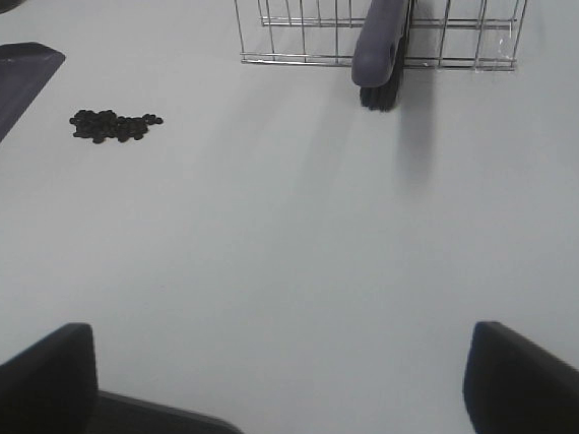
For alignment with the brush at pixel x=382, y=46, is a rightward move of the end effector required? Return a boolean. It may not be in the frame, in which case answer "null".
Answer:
True
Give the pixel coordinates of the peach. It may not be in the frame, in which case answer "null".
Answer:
null
